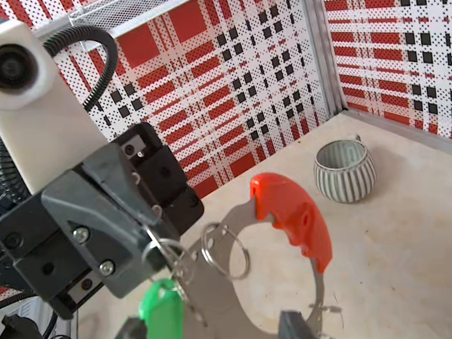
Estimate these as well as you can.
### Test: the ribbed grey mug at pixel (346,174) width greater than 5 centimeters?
Yes.

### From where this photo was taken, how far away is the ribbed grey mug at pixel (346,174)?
54.5 centimeters.

